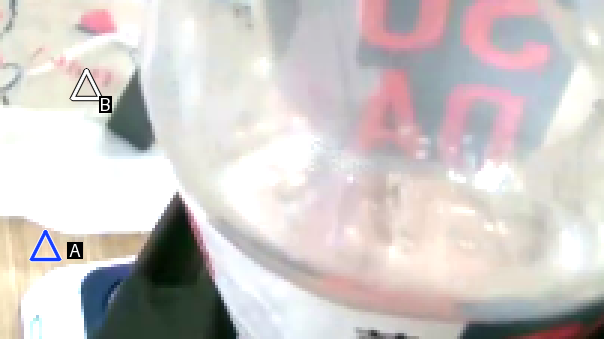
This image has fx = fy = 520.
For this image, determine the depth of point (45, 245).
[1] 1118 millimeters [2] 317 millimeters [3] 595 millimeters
[2] 317 millimeters
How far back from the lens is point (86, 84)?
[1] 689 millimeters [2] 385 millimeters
[2] 385 millimeters
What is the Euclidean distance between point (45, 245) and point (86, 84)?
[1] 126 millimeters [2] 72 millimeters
[1] 126 millimeters
